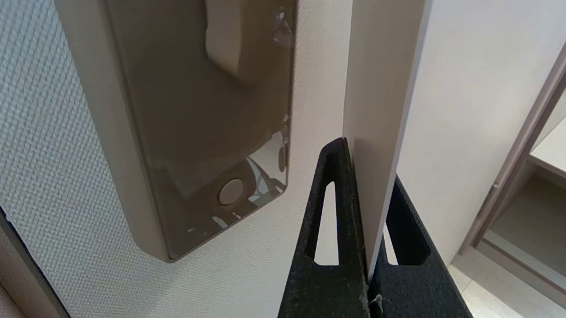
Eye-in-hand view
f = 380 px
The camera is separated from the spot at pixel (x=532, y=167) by 38.4 in.
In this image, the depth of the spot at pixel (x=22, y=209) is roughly 5.2 in.
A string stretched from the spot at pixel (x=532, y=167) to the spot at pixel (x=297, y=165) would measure 39.8 in.
